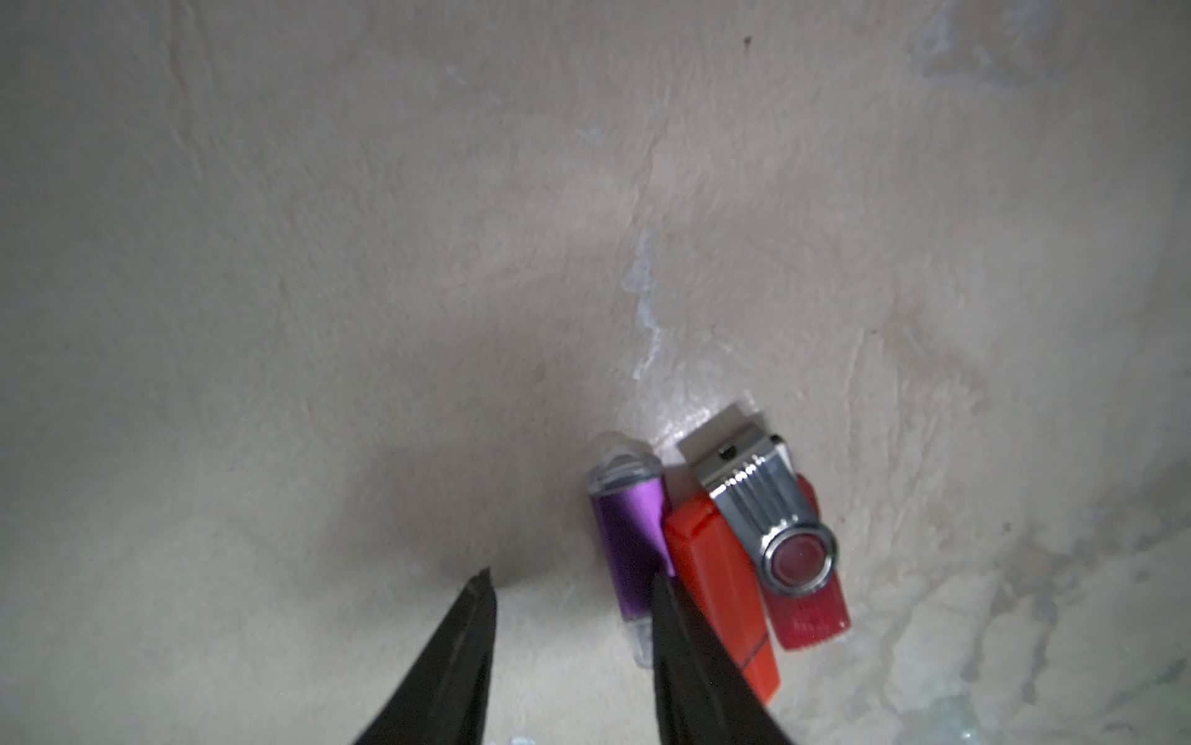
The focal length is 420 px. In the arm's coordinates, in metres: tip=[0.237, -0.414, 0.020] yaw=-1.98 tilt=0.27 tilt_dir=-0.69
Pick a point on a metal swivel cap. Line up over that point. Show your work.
Metal swivel cap: pixel (789, 536)
Going straight down, the gripper lands at: (579, 598)
Offset right in the picture ~ 0.046 m
Offset up in the picture ~ 0.015 m
Picture right, in the arm's axes = (cos(yaw), sin(yaw)) = (cos(-1.98), sin(-1.98)) = (-0.398, -0.917)
Picture up, in the arm's axes = (-sin(yaw), cos(yaw)) = (0.917, -0.398)
Move = offset right * picture right + offset up * picture up = 0.046 * (-0.398, -0.917) + 0.015 * (0.917, -0.398) = (-0.005, -0.048) m
Target = tip + move = (0.237, -0.414) + (-0.005, -0.048) = (0.232, -0.462) m
Length of the move = sqrt((-0.005)**2 + (-0.048)**2) = 0.048 m
Lined up already (within 0.02 m)? 0.048 >= 0.02, so no
